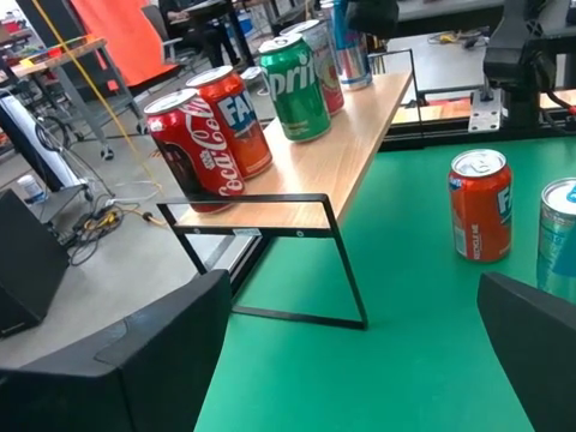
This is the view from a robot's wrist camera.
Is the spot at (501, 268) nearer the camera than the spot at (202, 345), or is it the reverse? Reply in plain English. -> The spot at (202, 345).
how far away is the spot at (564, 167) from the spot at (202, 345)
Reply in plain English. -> My estimate is 0.613 m.
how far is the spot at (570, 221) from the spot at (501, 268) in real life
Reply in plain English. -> That's roughly 0.152 m.
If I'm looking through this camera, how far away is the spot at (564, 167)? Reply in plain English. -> That's 0.526 m.
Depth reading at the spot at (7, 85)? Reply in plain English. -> Close to 2.784 m.
